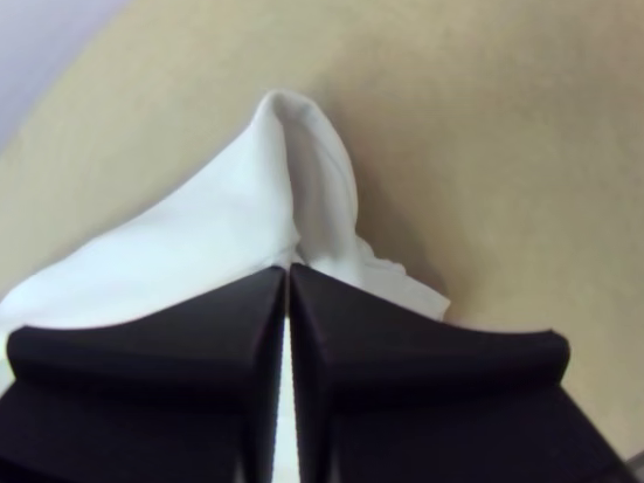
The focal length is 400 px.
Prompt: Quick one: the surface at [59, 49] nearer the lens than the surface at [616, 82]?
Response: no

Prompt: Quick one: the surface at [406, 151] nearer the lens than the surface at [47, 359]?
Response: no

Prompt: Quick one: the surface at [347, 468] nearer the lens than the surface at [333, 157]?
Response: yes

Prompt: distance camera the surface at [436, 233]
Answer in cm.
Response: roughly 15.9 cm

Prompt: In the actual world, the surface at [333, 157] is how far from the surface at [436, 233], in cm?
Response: roughly 5.2 cm

